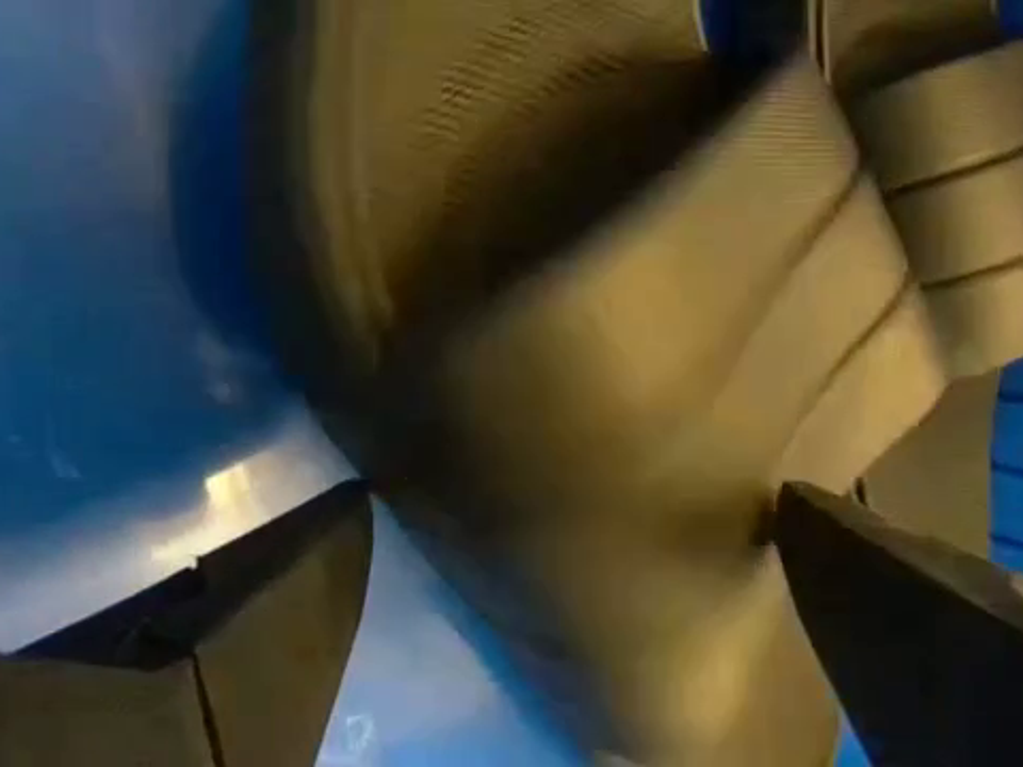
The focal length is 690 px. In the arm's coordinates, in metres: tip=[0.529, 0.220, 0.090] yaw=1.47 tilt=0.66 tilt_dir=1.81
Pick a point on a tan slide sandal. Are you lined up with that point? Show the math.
Tan slide sandal: at (616, 365)
Going straight down, the gripper lands at: (578, 510)
Gap right in the picture ≈ -0.003 m
Gap up in the picture ≈ 0.024 m
Picture right, in the arm's axes = (cos(yaw), sin(yaw)) = (cos(1.47), sin(1.47)) = (0.101, 0.995)
Picture up, in the arm's axes = (-sin(yaw), cos(yaw)) = (-0.995, 0.101)
Move = gap right · picture right + gap up · picture up = -0.003 · (0.101, 0.995) + 0.024 · (-0.995, 0.101) = (-0.024, -0.001) m
Goal = tip + move = (0.529, 0.220) + (-0.024, -0.001) = (0.505, 0.219) m
Distance to move = √((-0.024)² + (-0.001)²) = 0.024 m
Lined up (within 0.02 m)? 0.024 ≥ 0.02, so no
